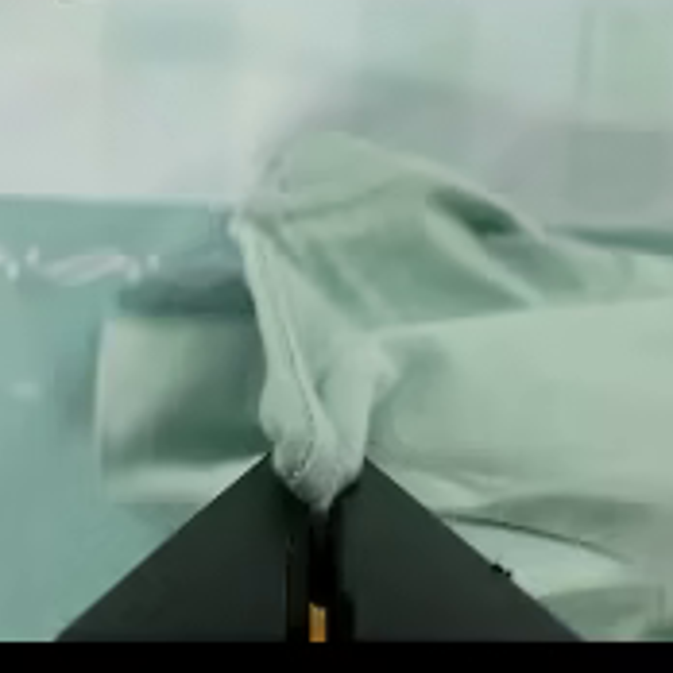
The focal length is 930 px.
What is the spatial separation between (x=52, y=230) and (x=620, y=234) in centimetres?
19.1

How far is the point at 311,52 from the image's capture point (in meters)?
0.286

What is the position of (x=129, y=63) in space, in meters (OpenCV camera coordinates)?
(-0.060, -0.080, 0.271)

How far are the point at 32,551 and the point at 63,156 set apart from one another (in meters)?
0.118

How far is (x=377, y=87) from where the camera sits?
0.962ft

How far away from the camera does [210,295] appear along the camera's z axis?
0.936 feet

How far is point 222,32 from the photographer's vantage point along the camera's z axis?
0.277 metres

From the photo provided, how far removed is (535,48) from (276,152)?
0.312 ft

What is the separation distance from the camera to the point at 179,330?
0.926 ft

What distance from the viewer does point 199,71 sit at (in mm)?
277

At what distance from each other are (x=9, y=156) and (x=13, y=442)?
0.083 m

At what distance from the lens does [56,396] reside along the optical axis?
0.904ft

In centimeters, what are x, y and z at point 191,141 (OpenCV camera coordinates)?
(-4.3, -5.9, 27.8)

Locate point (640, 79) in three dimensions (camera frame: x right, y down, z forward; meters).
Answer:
(0.104, -0.089, 0.319)

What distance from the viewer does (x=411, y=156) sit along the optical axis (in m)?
0.296

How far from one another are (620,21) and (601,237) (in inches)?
2.88

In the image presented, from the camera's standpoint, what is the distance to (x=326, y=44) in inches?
11.29

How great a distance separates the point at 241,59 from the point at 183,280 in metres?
0.069
